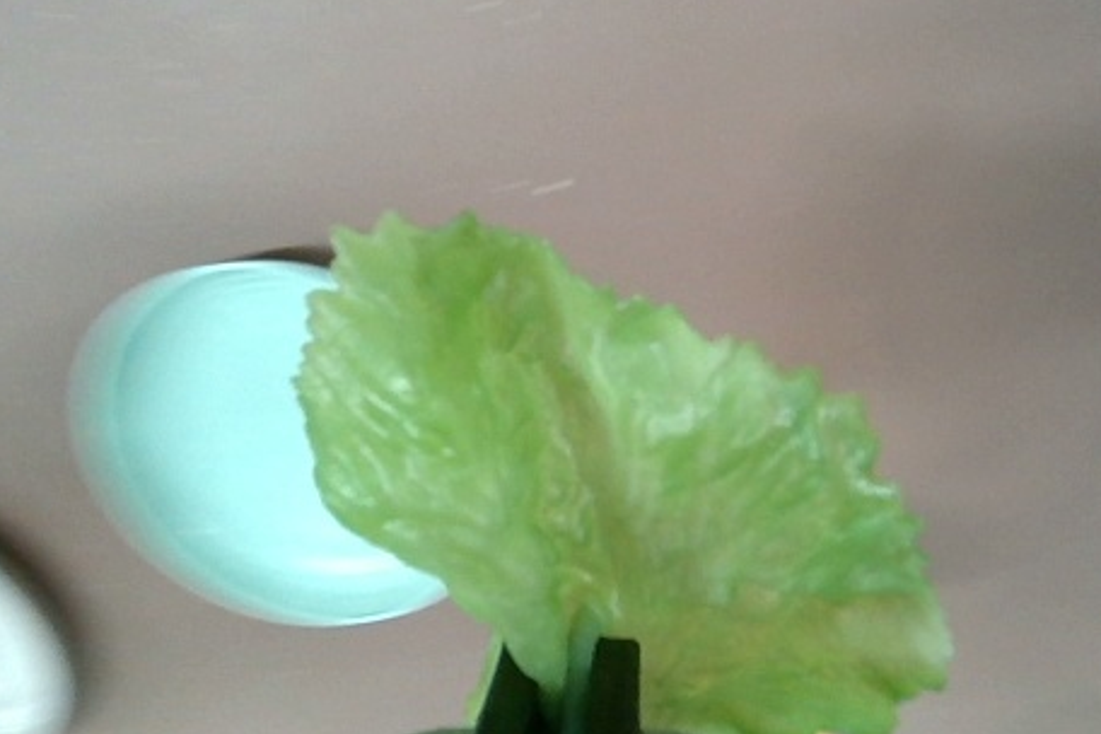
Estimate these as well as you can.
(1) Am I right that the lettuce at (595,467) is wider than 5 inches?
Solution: no
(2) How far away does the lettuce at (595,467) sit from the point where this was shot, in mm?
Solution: Around 157 millimetres.
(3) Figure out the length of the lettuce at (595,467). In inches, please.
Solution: About 4.9 inches, I think.
